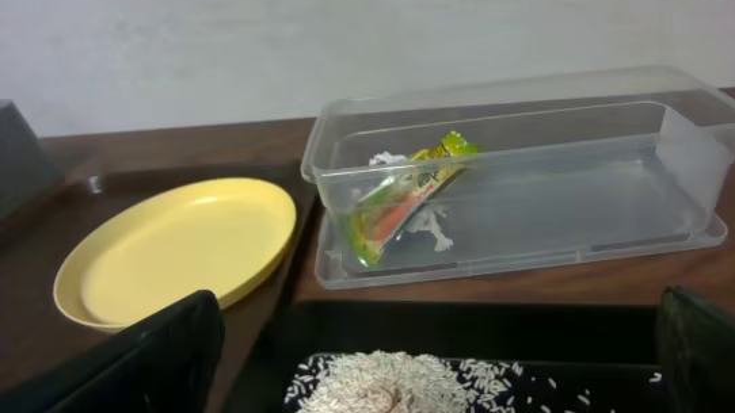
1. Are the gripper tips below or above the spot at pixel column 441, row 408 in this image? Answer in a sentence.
In the image, the gripper tips are above the spot at pixel column 441, row 408.
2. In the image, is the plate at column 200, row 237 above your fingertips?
Yes.
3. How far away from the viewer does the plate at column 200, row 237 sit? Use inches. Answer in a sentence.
The estimated depth of the plate from the camera is 15.7 in.
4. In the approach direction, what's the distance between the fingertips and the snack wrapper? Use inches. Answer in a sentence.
To be level with the snack wrapper, the gripper must still advance 8.6 in.
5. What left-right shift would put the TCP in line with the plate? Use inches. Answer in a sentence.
Lining my fingers up with the plate takes a sideways move of 8.3 in to the left.
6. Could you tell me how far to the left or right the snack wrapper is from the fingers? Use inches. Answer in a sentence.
The off-center distance of the snack wrapper from the gripper centerline is 1.3 in to the left.
